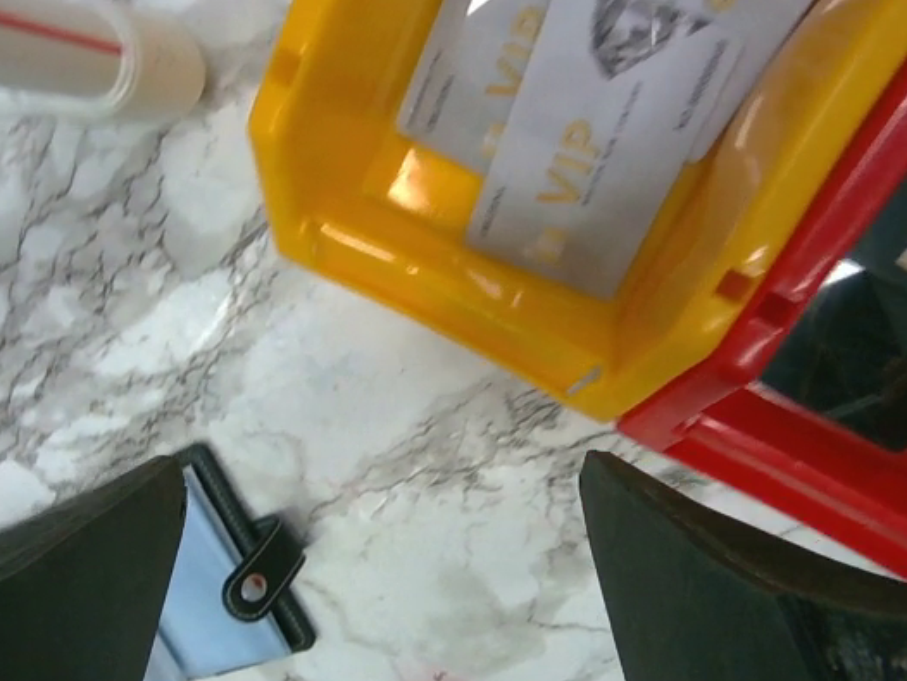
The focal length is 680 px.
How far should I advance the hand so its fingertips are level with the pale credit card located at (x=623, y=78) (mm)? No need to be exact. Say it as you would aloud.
One hundred thirteen millimetres.
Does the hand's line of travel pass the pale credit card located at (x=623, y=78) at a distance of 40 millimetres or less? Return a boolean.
False
